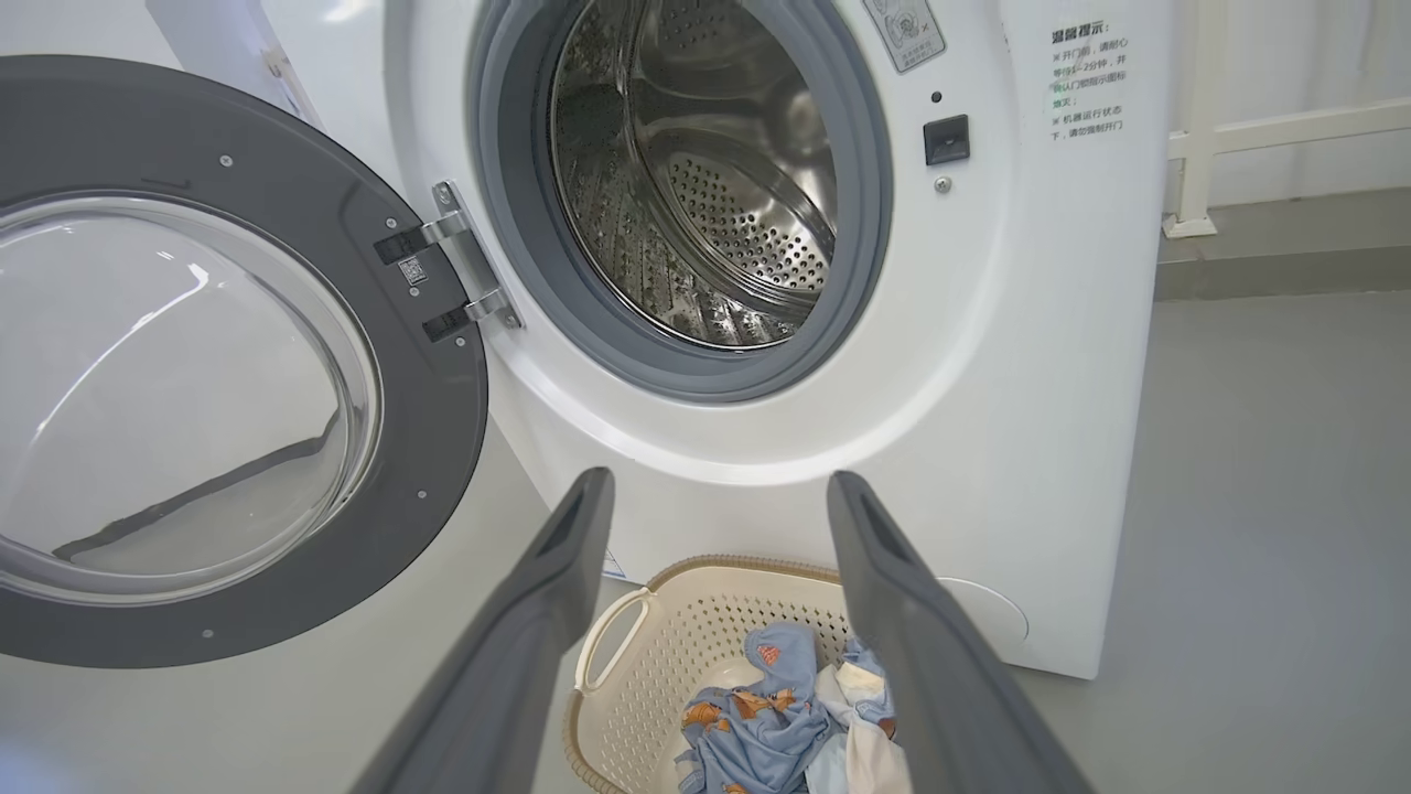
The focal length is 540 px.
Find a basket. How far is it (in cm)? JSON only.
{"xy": [718, 597], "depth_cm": 54.4}
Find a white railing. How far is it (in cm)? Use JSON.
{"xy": [1207, 139], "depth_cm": 81.5}
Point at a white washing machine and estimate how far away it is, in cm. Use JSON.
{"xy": [810, 200], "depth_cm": 65.6}
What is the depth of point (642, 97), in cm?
62.1
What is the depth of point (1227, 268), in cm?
83.5
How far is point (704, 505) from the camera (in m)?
0.529
